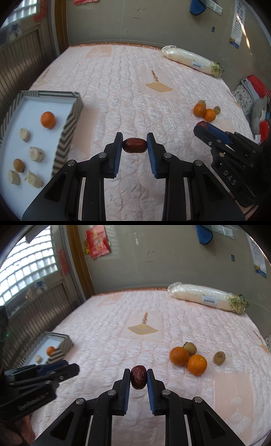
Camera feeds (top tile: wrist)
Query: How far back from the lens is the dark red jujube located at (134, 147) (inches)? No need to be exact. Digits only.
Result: 4
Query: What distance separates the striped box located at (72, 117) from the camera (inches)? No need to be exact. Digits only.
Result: 6
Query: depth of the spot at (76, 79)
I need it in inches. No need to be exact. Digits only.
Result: 10
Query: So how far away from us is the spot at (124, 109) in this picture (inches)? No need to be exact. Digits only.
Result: 8
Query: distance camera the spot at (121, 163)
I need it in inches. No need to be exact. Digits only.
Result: 6
